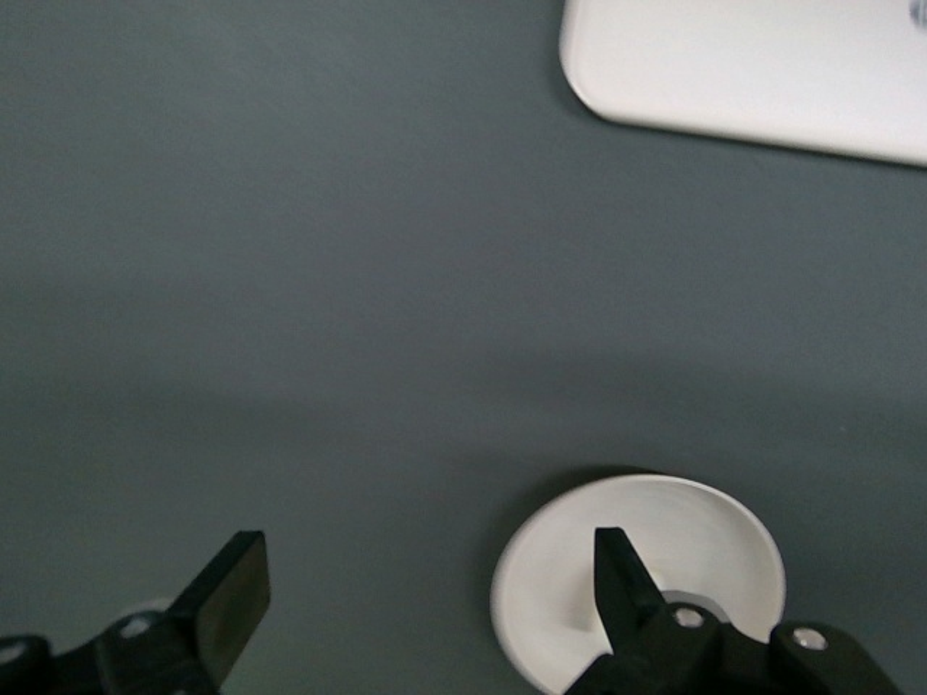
- Relative to my gripper, is the plate seen at [710, 543] on the left or the right?
= right
- With 3.9 inches more along my pointing direction, would I still be short of the plate seen at [710, 543]?
= yes
